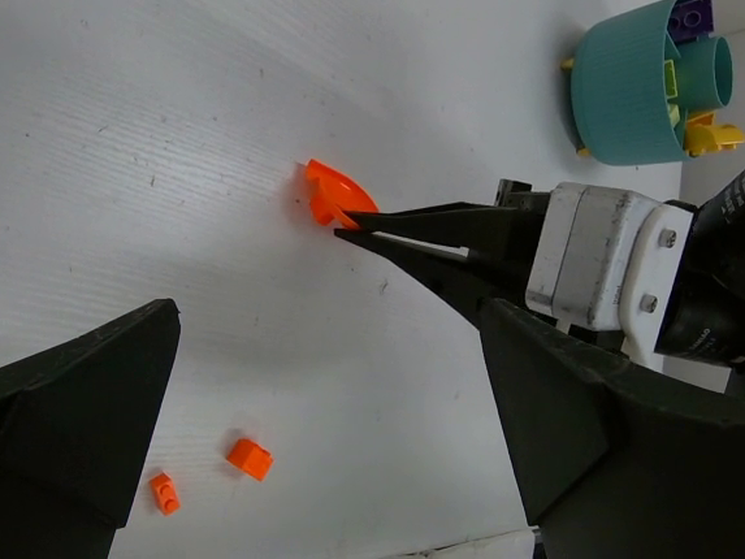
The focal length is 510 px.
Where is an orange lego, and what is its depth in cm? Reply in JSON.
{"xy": [247, 455], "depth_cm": 26.3}
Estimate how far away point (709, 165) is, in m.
0.779
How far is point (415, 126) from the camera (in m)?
0.359
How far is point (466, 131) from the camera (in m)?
0.397
